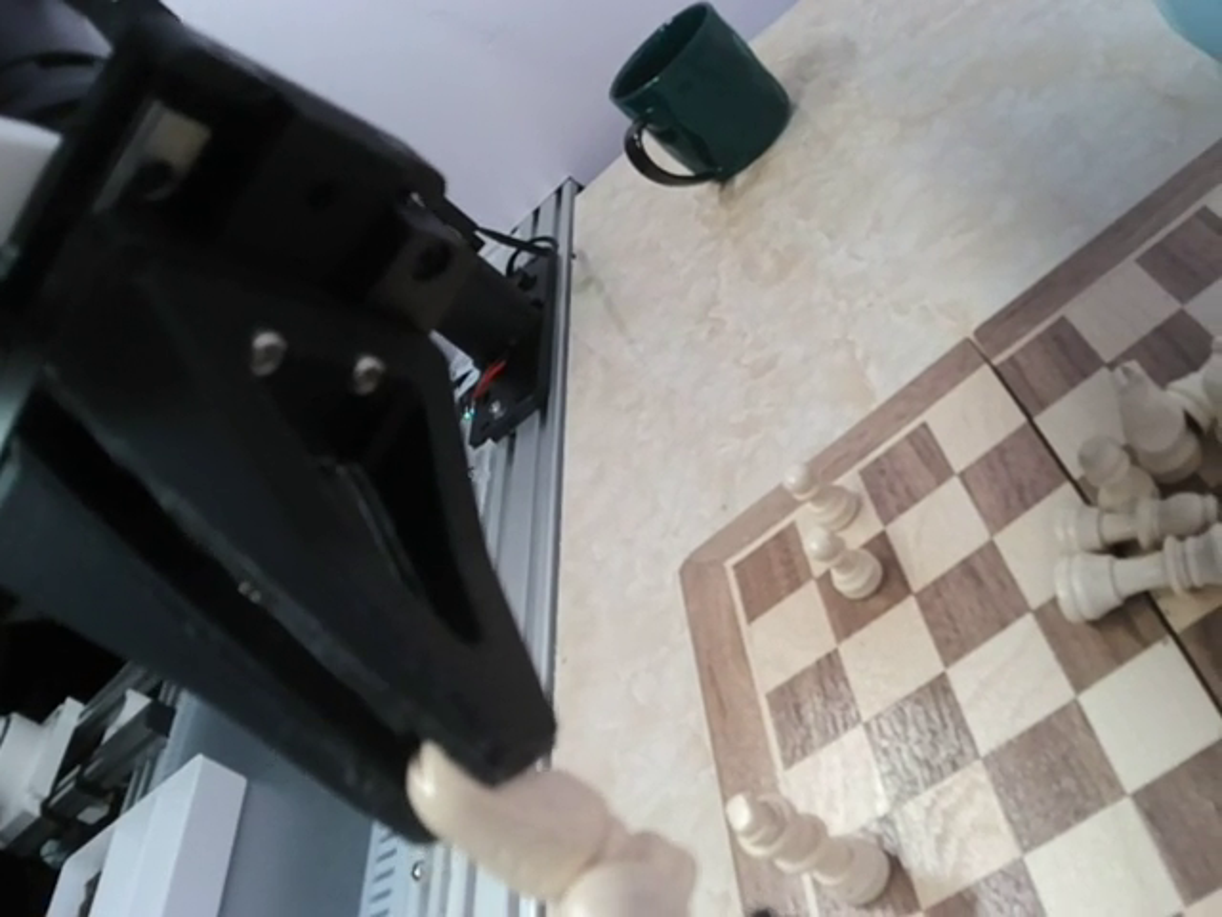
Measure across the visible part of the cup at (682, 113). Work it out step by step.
True span ≈ 10.3 cm
Edge pixels: (628, 159), (753, 55)
Span in pixels = √((753 − 628)² + (159 − 55)²) = 163 px
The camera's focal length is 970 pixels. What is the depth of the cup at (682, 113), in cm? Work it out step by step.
Depth = focal length × true span ÷ span in pixels = 970 × 10.3 ÷ 163 = 61.3 cm
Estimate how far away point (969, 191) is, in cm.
42.2
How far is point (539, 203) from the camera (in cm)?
88.3
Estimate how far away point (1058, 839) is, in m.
0.212
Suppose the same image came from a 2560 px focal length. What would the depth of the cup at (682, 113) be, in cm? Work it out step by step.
Depth = focal length × true span ÷ span in pixels = 2560 × 10.3 ÷ 163 = 161.8 cm
